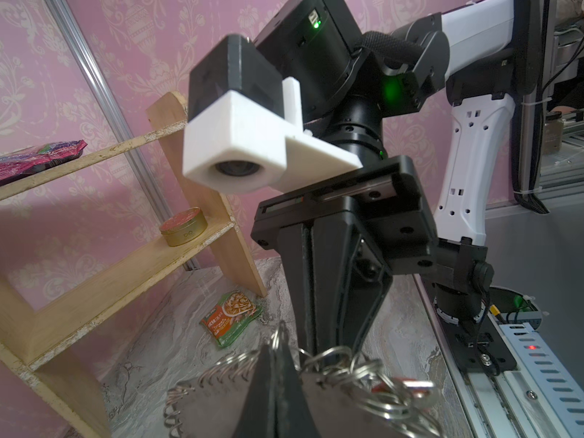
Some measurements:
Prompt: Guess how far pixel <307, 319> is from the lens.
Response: 12 cm

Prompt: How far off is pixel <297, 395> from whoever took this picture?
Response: 7 cm

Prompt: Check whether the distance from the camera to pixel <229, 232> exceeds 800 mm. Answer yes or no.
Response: no

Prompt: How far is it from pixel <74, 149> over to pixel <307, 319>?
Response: 42 cm

